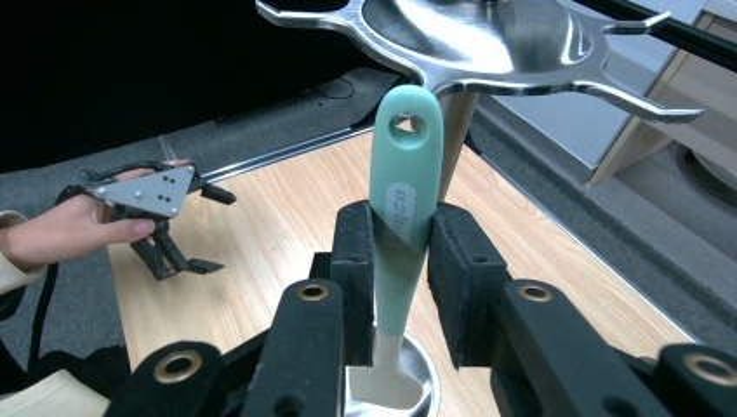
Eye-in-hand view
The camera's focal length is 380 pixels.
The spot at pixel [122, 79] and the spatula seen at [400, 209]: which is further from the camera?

The spot at pixel [122, 79]

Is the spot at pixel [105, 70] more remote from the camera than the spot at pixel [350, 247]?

Yes

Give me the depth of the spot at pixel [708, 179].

Approx. 1.61 meters

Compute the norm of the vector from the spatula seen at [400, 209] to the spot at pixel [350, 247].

Approx. 0.02 meters

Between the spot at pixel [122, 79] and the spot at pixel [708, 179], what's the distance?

Approx. 2.36 meters

